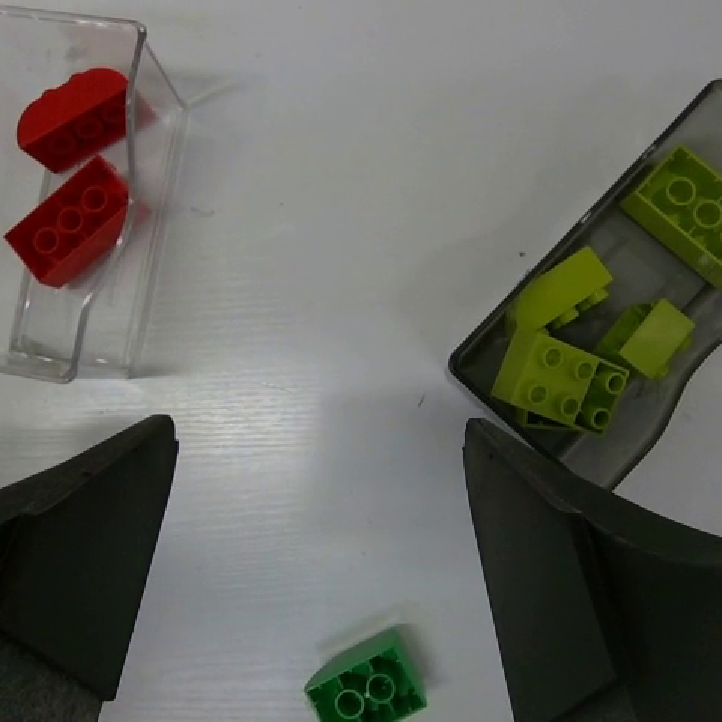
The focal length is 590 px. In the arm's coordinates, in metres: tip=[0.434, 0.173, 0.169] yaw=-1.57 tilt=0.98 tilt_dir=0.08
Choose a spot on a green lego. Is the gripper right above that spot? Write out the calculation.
Green lego: pixel (685, 203)
Spot straight below the gripper: (363, 426)
Gap right in the picture ≈ 0.149 m
Gap up in the picture ≈ 0.102 m
Picture right, in the arm's axes = (cos(yaw), sin(yaw)) = (cos(-1.57), sin(-1.57)) = (0.001, -1.000)
Picture up, in the arm's axes = (-sin(yaw), cos(yaw)) = (1.000, 0.001)
Move = gap right × picture right + gap up × picture up = 0.149 × (0.001, -1.000) + 0.102 × (1.000, 0.001) = (0.102, -0.149) m
Target = tip + move = (0.434, 0.173) + (0.102, -0.149) = (0.536, 0.024) m
Distance to move = √(0.102² + (-0.149)²) = 0.181 m
Lined up (within 0.02 m)? 0.181 ≥ 0.02, so no
